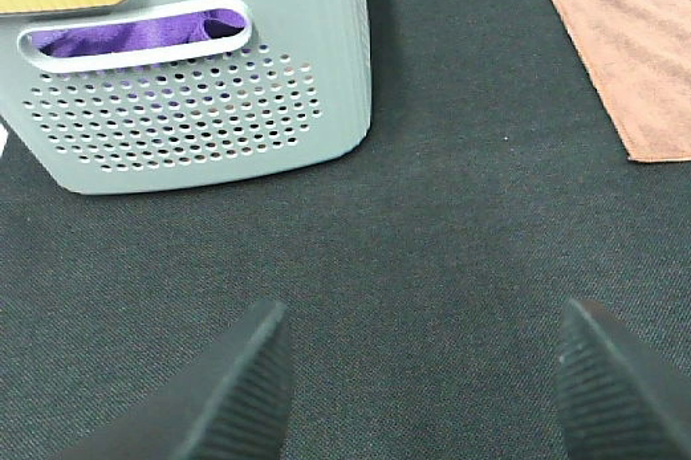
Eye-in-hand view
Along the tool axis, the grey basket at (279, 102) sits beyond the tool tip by 0.299 meters.
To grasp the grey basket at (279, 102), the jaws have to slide left.
